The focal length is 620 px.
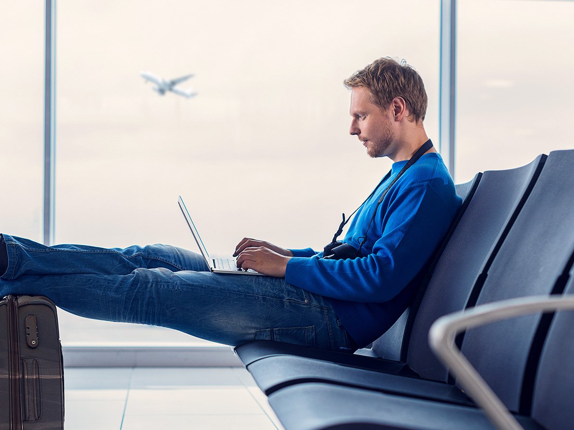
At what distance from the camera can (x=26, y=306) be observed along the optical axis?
159cm

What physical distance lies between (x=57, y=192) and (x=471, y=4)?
236cm

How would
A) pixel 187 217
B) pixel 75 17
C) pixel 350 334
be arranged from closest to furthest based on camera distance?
1. pixel 350 334
2. pixel 187 217
3. pixel 75 17

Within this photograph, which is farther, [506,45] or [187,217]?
[506,45]

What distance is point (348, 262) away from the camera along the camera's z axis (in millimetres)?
1635

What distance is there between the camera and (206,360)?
3.15 m

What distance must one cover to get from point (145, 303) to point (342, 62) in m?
2.14

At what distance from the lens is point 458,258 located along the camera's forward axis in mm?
1572

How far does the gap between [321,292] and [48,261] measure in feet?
2.36

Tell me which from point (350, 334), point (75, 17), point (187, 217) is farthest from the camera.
point (75, 17)

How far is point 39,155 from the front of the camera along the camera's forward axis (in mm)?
3068

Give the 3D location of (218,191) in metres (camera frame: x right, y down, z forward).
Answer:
(-0.36, -0.12, 3.23)

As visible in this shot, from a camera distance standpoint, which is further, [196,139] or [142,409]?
[196,139]

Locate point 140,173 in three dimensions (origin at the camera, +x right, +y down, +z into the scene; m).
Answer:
(-0.76, -0.21, 3.17)

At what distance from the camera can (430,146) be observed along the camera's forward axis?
6.18 ft

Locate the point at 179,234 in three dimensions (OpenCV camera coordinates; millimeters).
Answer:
(-564, 104, 3205)

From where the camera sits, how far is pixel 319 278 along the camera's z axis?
1.63m

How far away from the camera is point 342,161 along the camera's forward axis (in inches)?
131

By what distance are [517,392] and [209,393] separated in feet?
5.66

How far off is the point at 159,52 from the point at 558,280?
99.5 inches

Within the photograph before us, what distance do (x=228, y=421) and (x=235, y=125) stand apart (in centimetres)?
161

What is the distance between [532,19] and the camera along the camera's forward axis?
10.9ft
